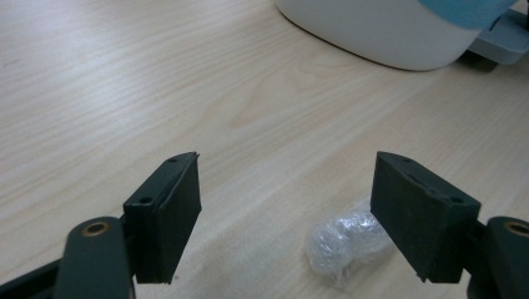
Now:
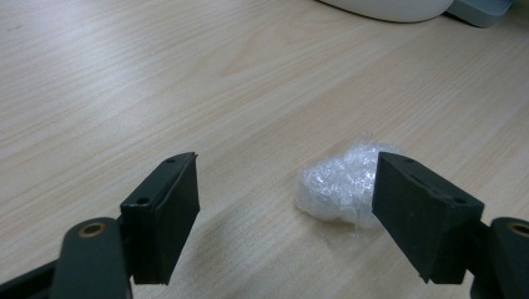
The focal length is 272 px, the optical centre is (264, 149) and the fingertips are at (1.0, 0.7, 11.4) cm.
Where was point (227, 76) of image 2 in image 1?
[238, 127]
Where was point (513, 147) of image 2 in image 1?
out of view
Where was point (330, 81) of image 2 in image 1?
[343, 136]
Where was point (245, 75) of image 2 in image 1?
[256, 126]
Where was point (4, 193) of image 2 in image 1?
out of view
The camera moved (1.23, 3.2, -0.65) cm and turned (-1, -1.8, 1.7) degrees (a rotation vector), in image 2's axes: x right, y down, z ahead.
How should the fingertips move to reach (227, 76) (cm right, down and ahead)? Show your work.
Match in image 1: (238, 127)
Lens distortion: small
Corrected for the turn = (238, 127) rotated by (1, 1.8, -1.7) degrees = (246, 123)
Shift in y = 123 − 76 = 47 px
Pixels from centre = 123 − 149 = -26 px
Depth = (focal length × move down − pixels from centre × move ahead) ÷ shift = (272 × 3.2 − (-26) × (-0.65)) ÷ 47 = (870.4 − 16.9) ÷ 47 = 853.5 ÷ 47 = 18.2 cm
Right of the camera = (x − centre x) × depth ÷ focal length = (227 − 264) × 18.2 ÷ 272 = -2.5 cm
Down from the camera = (y − centre y) × depth ÷ focal length = (76 − 149) × 18.2 ÷ 272 = -4.9 cm
From the fingertips = (right, down, depth) − fingertips = (-2.5, -4.9, 18.2) − (1.0, 0.7, 11.4) = (-3.5, -5.6, 6.8) cm
Would the fingertips close on that exact spot? no
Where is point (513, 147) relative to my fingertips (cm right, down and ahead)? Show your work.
Match in image 1: out of view, so can't triangulate
Depth ≈ 14.9 cm
Right of the camera ≈ 13.8 cm
Down from the camera ≈ -0.1 cm
From the fingertips = (right, down, depth) − fingertips = (13.8, -0.1, 14.9) − (1.0, 0.7, 11.4) = (12.8, -0.8, 3.5) cm
Would the fingertips close on that exact spot? no
